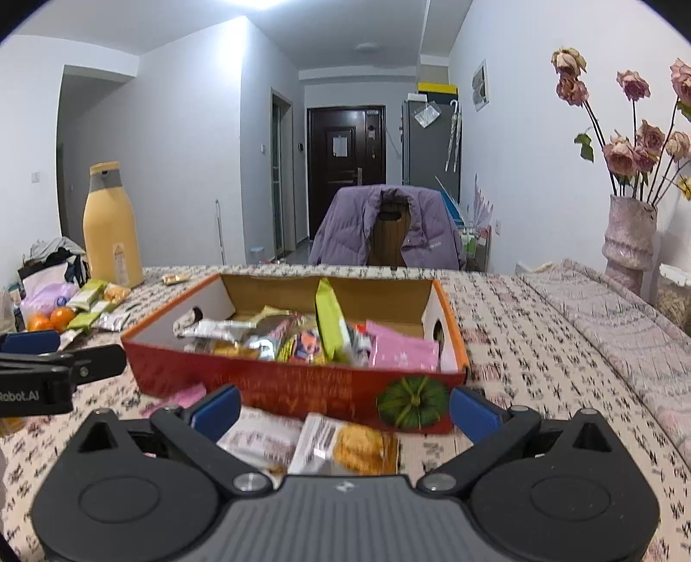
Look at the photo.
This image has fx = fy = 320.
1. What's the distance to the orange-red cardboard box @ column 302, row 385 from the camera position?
That's 24.7cm.
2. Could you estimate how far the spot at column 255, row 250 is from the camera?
Close to 304.4cm.
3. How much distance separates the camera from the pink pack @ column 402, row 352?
Maybe 28.3cm.
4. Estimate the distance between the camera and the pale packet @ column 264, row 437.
The pale packet @ column 264, row 437 sits about 22.5cm away.
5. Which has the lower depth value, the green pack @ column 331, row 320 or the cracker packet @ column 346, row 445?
The cracker packet is closer.
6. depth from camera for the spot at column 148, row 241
285.7cm from the camera.
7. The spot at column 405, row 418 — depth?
About 24.8cm.
